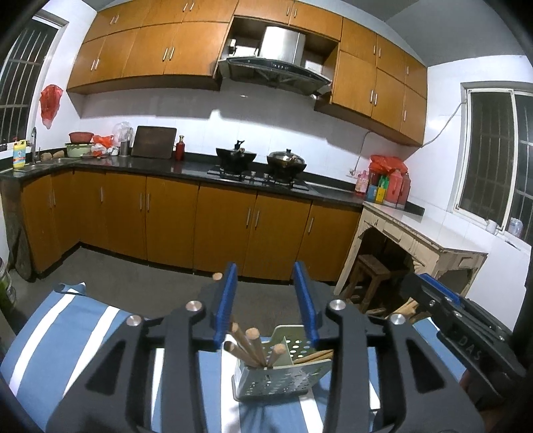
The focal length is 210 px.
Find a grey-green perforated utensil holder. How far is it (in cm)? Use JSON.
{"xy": [285, 378], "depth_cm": 20.4}
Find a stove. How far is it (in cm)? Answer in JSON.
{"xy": [252, 178], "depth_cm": 142.5}
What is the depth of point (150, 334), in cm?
6.2
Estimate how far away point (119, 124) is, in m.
1.463
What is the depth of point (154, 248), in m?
1.375
